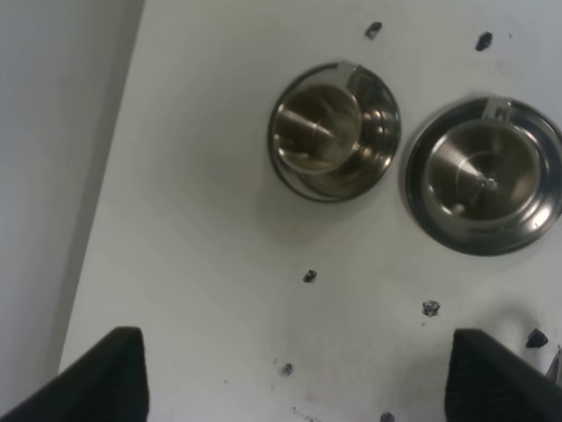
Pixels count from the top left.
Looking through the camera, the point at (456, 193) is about 32.3 cm away.
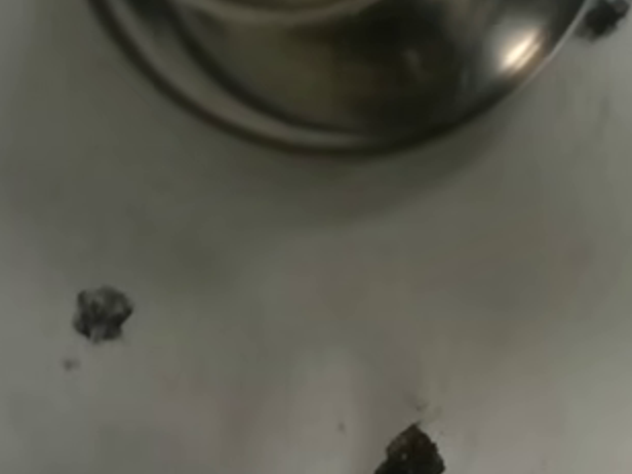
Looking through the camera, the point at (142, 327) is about 22.6 cm away.
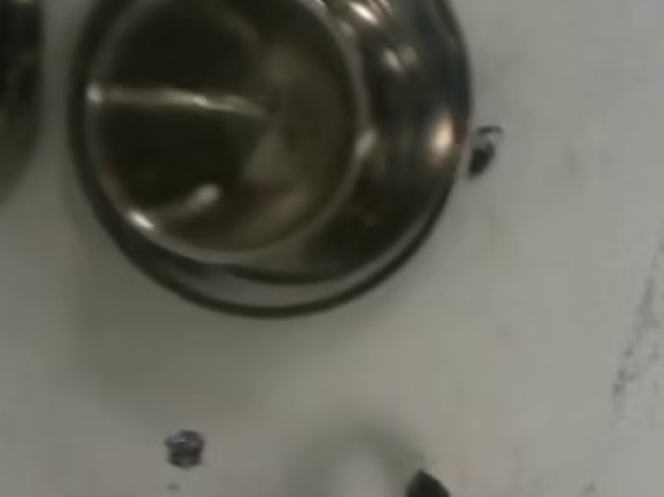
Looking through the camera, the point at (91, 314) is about 26.3 cm away.
